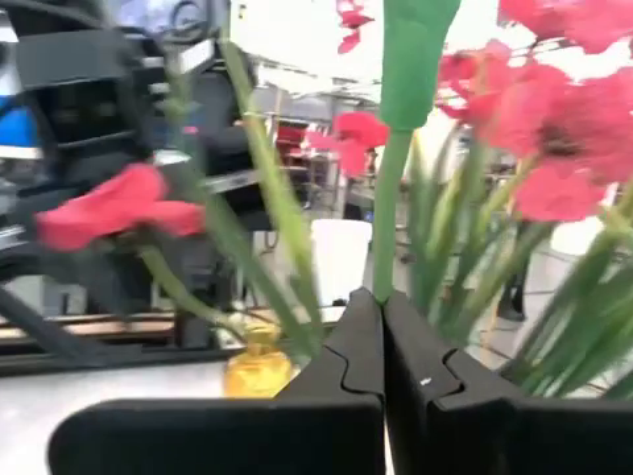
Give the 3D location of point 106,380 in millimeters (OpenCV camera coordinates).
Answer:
(-245, 168, 508)

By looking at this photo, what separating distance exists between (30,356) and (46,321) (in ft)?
0.158

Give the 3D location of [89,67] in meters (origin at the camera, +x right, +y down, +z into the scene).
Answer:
(-0.111, -0.083, 0.213)

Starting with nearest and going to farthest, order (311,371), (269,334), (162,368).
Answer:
(311,371) < (269,334) < (162,368)

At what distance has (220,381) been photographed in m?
0.534

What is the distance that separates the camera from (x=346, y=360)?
6.8 centimetres

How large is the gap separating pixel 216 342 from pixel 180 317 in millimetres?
60

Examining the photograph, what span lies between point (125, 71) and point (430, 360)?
21.3 centimetres

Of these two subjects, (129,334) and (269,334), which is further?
(129,334)

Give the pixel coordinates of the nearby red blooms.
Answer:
[570, 126]

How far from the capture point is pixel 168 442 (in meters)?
0.036

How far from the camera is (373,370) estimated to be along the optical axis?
0.065 m

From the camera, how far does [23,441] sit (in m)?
0.402

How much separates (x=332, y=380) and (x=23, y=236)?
23.0cm

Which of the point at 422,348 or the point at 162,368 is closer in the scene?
the point at 422,348

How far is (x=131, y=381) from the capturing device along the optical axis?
0.511m

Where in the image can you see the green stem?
(400,119)

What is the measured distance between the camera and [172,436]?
3.6 cm

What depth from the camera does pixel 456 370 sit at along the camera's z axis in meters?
0.065
